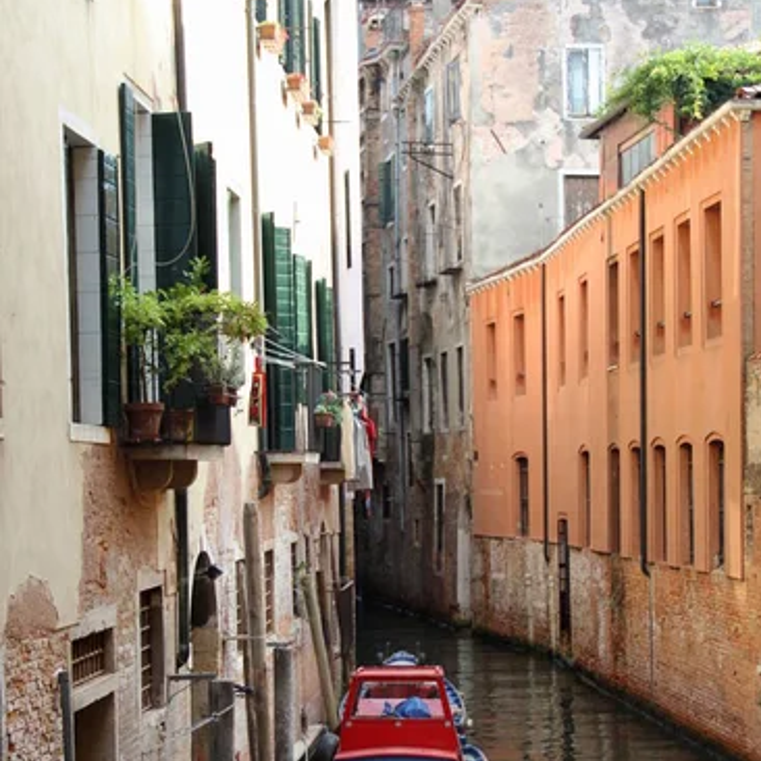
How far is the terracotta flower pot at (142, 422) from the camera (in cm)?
1043.8
